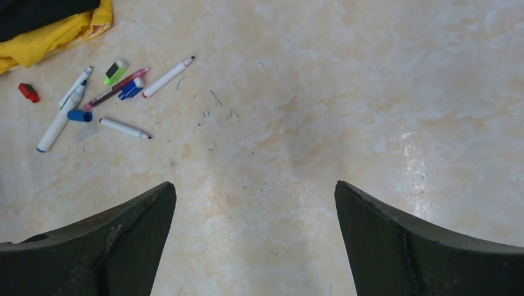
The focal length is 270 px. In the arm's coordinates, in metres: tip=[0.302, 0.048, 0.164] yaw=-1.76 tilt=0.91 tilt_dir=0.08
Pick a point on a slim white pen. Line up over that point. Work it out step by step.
Slim white pen: pixel (166, 78)
Going straight down, the gripper lands at: (301, 168)
Offset right in the picture ≈ -0.165 m
Offset up in the picture ≈ 0.107 m
Picture right, in the arm's axes = (cos(yaw), sin(yaw)) = (cos(-1.76), sin(-1.76)) = (-0.188, -0.982)
Picture up, in the arm's axes = (-sin(yaw), cos(yaw)) = (0.982, -0.188)
Move = offset right × picture right + offset up × picture up = -0.165 × (-0.188, -0.982) + 0.107 × (0.982, -0.188) = (0.136, 0.142) m
Goal = tip + move = (0.302, 0.048) + (0.136, 0.142) = (0.438, 0.190) m
Length of the move = √(0.136² + 0.142²) = 0.197 m
Lined up before the move (within 0.02 m)? 0.197 ≥ 0.02, so no
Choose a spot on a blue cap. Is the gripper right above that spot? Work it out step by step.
Blue cap: pixel (77, 115)
Going straight down, the gripper lands at: (301, 168)
Offset right in the picture ≈ -0.310 m
Offset up in the picture ≈ 0.066 m
Picture right, in the arm's axes = (cos(yaw), sin(yaw)) = (cos(-1.76), sin(-1.76)) = (-0.188, -0.982)
Picture up, in the arm's axes = (-sin(yaw), cos(yaw)) = (0.982, -0.188)
Move = offset right × picture right + offset up × picture up = -0.310 × (-0.188, -0.982) + 0.066 × (0.982, -0.188) = (0.123, 0.292) m
Goal = tip + move = (0.302, 0.048) + (0.123, 0.292) = (0.425, 0.340) m
Length of the move = √(0.123² + 0.292²) = 0.317 m
Lined up (within 0.02 m)? 0.317 ≥ 0.02, so no
